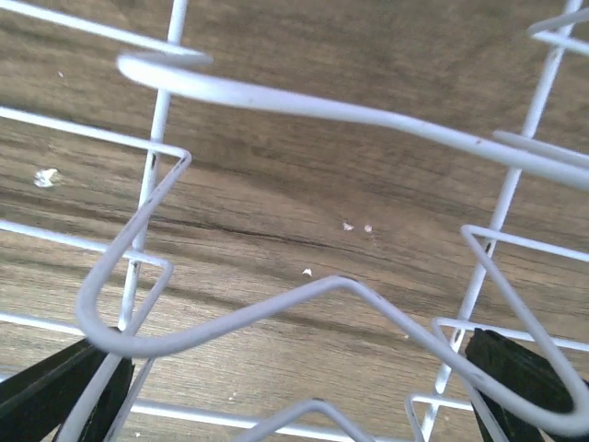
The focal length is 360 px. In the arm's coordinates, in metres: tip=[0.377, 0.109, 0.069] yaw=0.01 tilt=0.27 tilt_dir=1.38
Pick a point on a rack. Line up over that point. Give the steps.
Rack: pixel (164, 57)
Going straight down, the gripper lands at: (291, 282)
Error right in the image ≈ -0.046 m
Error up in the image ≈ 0.085 m
Image right, in the arm's axes = (cos(yaw), sin(yaw)) = (cos(0.01), sin(0.01)) = (1.000, 0.010)
Image up, in the arm's axes = (-sin(yaw), cos(yaw)) = (-0.010, 1.000)
Move = error right * image right + error up * image up = -0.046 * (1.000, 0.010) + 0.085 * (-0.010, 1.000) = (-0.047, 0.085) m
New position = tip + move = (0.377, 0.109) + (-0.047, 0.085) = (0.330, 0.194) m
Distance to move = sqrt((-0.047)^2 + 0.085^2) = 0.097 m
Already lined up (within 0.02 m)? 0.097 >= 0.02, so no
